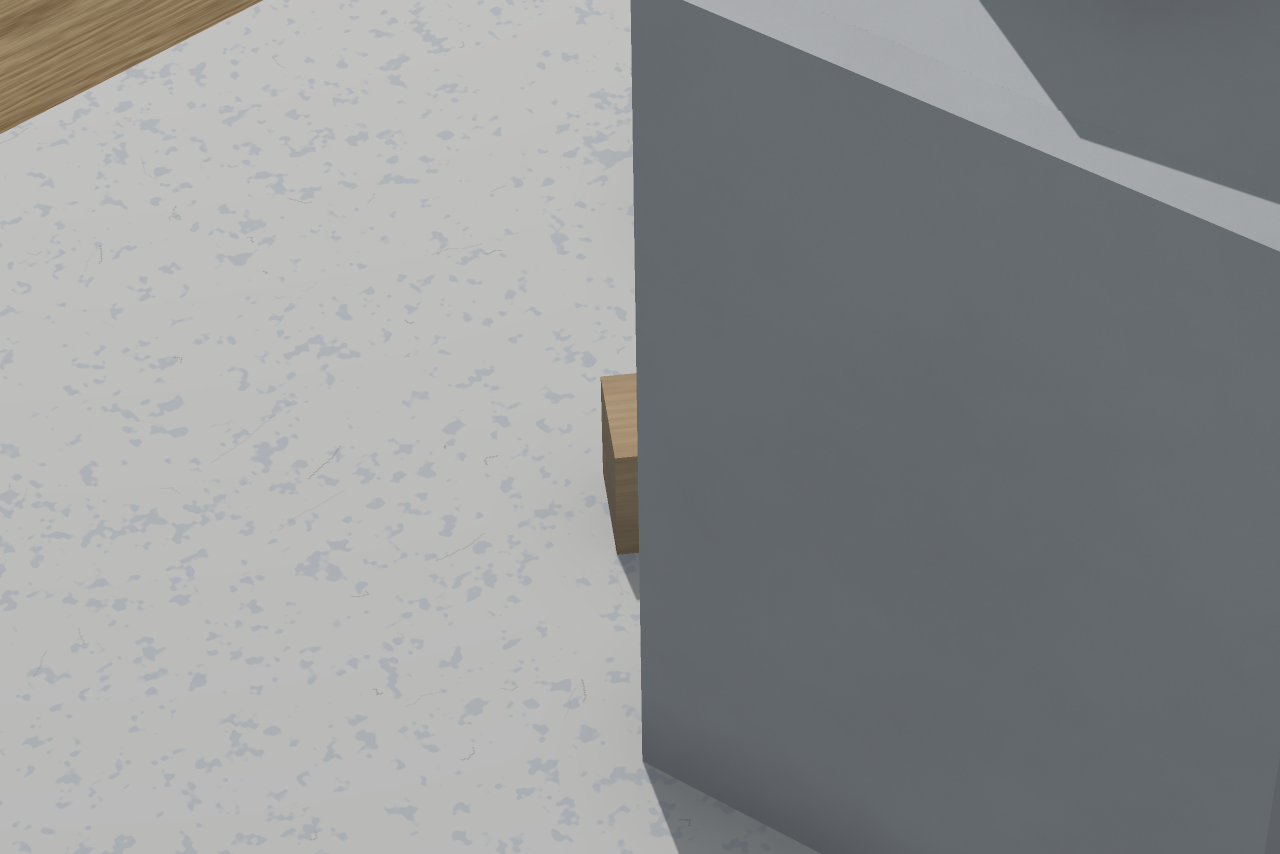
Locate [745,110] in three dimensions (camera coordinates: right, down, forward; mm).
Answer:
(27, -82, 1028)

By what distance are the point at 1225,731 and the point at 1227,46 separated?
0.19m

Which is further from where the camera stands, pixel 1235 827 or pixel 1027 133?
pixel 1235 827

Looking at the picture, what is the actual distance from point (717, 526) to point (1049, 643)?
111mm

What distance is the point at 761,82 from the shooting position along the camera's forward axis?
40.05 inches

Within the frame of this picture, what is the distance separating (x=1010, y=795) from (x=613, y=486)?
21.0 centimetres

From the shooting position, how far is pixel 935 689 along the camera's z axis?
3.713 ft

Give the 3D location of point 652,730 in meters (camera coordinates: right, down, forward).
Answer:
(0.004, 0.095, 1.230)

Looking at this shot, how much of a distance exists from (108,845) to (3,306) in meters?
0.25

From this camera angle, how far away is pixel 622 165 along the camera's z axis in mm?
1446

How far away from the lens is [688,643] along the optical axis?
3.904ft

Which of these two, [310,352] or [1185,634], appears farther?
[310,352]

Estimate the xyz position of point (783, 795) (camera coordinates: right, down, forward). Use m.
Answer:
(0.044, 0.113, 1.210)

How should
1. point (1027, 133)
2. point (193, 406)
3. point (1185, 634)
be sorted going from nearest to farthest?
point (1027, 133), point (1185, 634), point (193, 406)

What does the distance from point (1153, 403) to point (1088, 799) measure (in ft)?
0.53

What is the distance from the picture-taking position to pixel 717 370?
1101 mm

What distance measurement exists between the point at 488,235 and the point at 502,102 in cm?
7.4

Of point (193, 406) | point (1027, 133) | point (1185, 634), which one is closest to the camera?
point (1027, 133)

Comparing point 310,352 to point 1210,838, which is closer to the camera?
point 1210,838

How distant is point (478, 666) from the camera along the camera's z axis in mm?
1273

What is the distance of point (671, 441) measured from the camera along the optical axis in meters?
1.13

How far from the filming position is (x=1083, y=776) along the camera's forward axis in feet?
3.66

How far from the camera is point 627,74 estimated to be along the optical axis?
4.863ft
